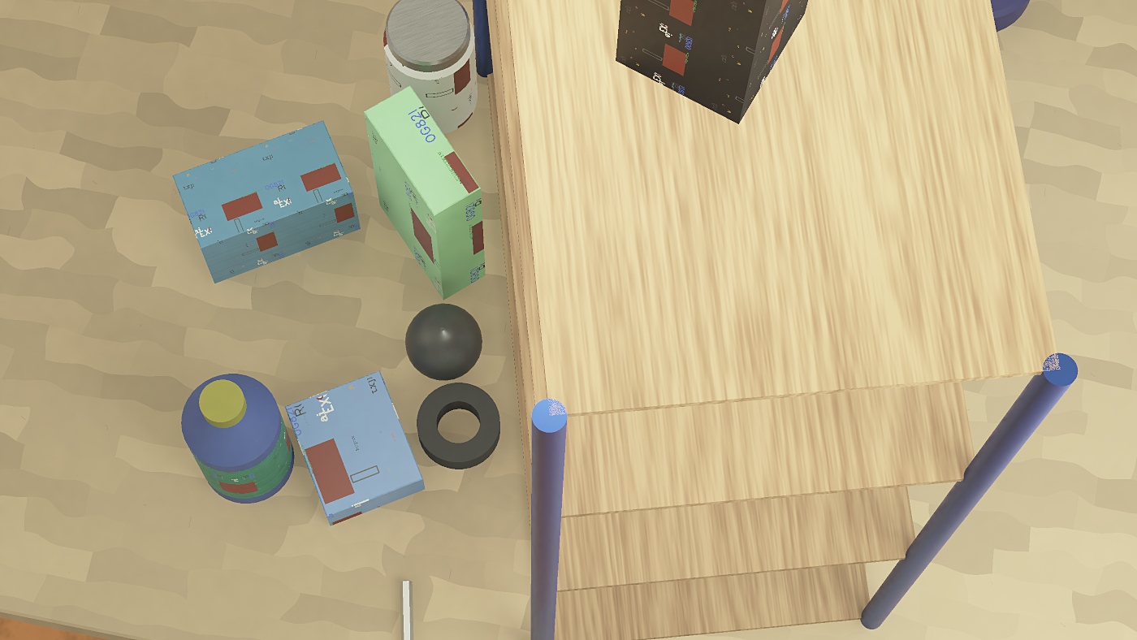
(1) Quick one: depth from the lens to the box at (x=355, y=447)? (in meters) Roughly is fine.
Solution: 1.5
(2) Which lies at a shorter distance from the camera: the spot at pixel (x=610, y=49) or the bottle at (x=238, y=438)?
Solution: spot at pixel (x=610, y=49)
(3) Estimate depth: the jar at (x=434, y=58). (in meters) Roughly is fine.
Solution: 1.5
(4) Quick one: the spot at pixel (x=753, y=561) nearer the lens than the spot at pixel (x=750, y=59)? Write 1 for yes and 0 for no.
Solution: 0
